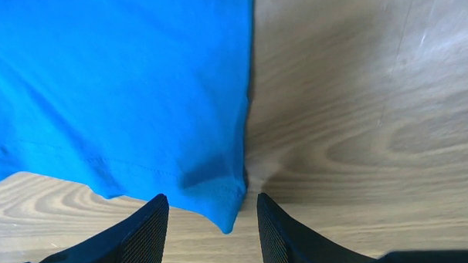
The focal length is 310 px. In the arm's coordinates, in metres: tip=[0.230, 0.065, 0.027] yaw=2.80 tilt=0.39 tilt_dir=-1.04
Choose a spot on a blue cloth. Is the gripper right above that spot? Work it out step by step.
Blue cloth: pixel (111, 77)
Where the gripper would land: (215, 192)
Error right in the image: about -0.046 m
Error up in the image: about 0.055 m
Image right, in the arm's axes = (cos(yaw), sin(yaw)) = (cos(2.80), sin(2.80)) = (-0.942, 0.335)
Image up, in the arm's axes = (-sin(yaw), cos(yaw)) = (-0.335, -0.942)
Move = error right * image right + error up * image up = -0.046 * (-0.942, 0.335) + 0.055 * (-0.335, -0.942) = (0.025, -0.067) m
New position = tip + move = (0.230, 0.065) + (0.025, -0.067) = (0.255, -0.002) m
Length of the move = sqrt(0.025^2 + (-0.067)^2) = 0.072 m
Lined up (within 0.02 m)? 0.072 >= 0.02, so no
